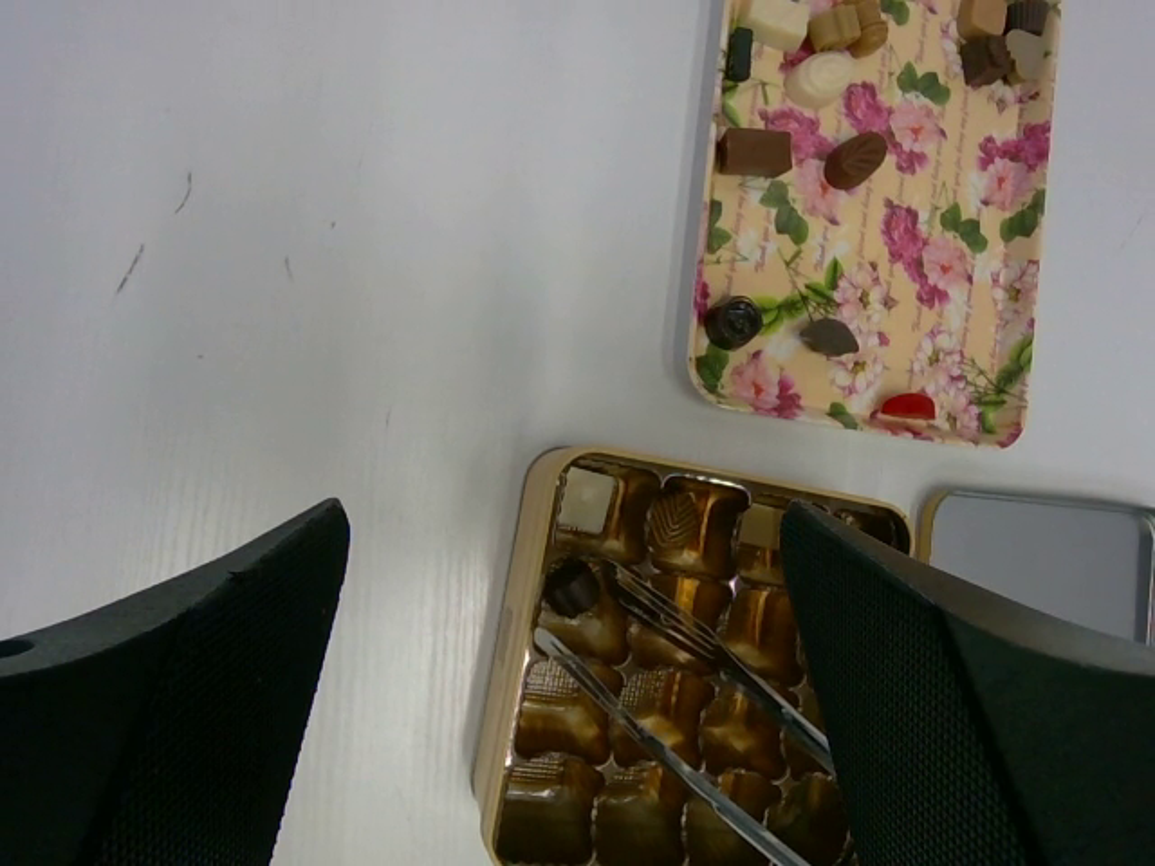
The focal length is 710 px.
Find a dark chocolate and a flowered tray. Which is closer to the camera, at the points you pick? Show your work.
Dark chocolate: at (731, 323), depth: about 35.6 cm
Flowered tray: at (921, 257), depth: about 40.0 cm
Compare the depths: 35.6 < 40.0
Answer: dark chocolate
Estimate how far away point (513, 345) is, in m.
0.343
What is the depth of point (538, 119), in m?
0.348
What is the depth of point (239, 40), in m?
0.315
